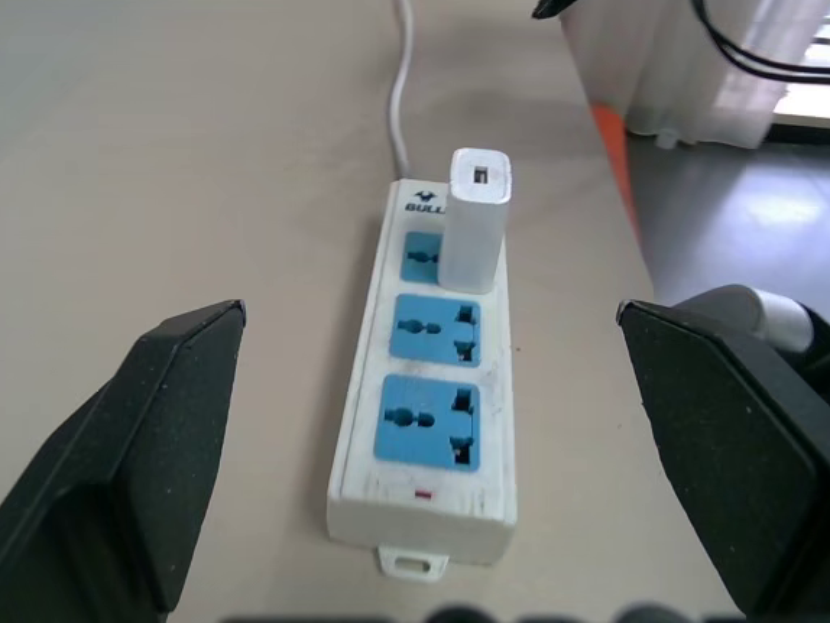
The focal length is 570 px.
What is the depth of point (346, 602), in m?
0.176
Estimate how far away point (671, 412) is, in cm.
8.6
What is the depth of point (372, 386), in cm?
19.9
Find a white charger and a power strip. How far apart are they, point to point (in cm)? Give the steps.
White charger: at (476, 220), depth ≈ 20.9 cm
Power strip: at (431, 405), depth ≈ 19.3 cm
Gap in the image plane ≈ 6.7 cm
Depth gap = 20.9 − 19.3 = 1.6 cm
Distance = √(gap in the image plane² + depth gap²) = √(6.7² + 1.6²) = 6.9 cm
